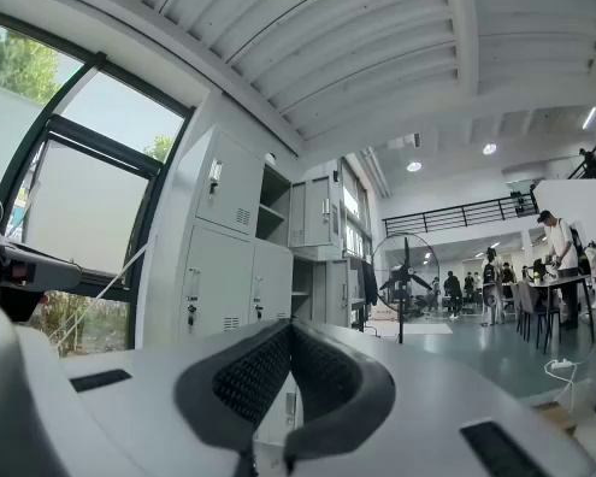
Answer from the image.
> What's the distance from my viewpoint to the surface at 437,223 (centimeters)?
Close to 511.2 cm.
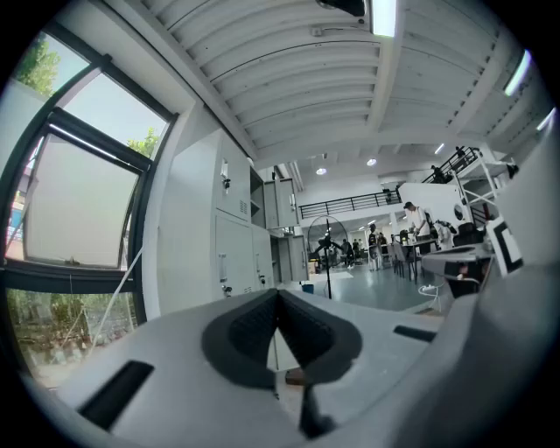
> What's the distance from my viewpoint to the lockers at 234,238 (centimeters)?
Close to 58.4 cm.
